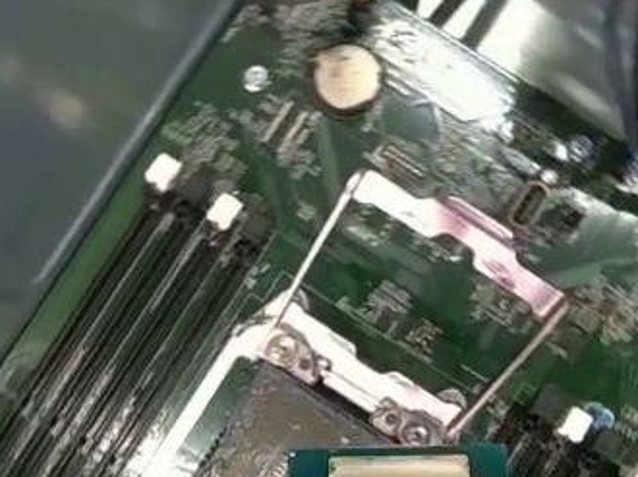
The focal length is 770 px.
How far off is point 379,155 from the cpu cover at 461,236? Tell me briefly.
About 35 mm apart.
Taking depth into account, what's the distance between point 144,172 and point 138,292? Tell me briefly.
About 36 mm apart.
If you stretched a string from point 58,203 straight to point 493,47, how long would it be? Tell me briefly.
144 mm or so.
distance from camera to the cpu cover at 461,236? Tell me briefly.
Looks like 231 mm.
